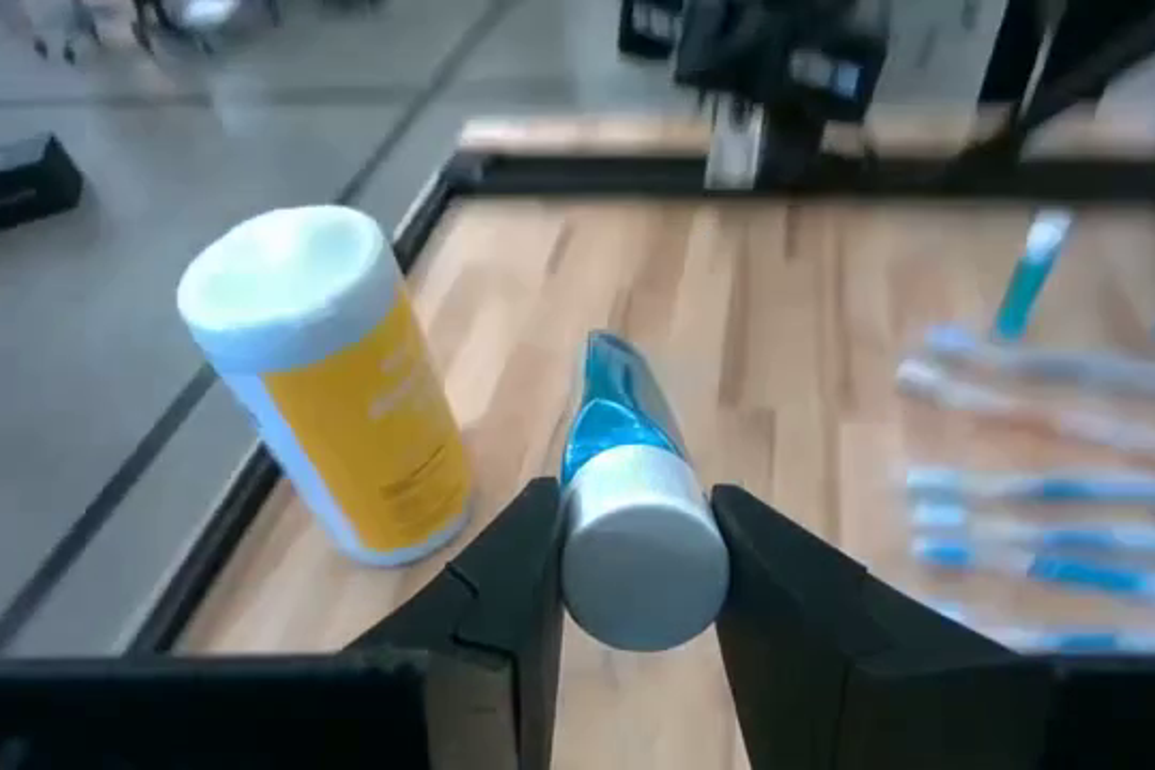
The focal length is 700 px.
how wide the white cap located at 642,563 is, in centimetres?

2.0 centimetres

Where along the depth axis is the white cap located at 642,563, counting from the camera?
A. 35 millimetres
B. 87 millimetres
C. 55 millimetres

B

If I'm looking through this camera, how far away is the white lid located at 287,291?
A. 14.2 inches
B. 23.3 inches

A

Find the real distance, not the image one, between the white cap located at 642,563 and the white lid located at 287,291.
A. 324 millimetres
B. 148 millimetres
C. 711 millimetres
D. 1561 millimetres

A

